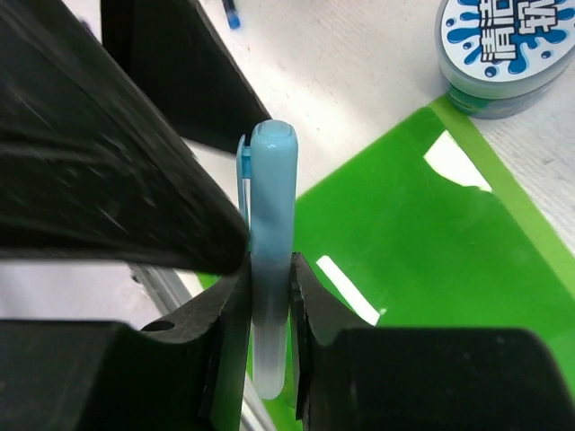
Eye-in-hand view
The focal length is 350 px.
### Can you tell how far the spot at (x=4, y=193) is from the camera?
0.07m

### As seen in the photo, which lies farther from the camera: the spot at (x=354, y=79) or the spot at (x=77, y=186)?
The spot at (x=354, y=79)

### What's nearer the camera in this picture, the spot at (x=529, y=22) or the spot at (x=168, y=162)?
The spot at (x=168, y=162)

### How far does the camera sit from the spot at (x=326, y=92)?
0.27m

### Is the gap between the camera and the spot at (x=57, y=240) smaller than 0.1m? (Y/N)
Y

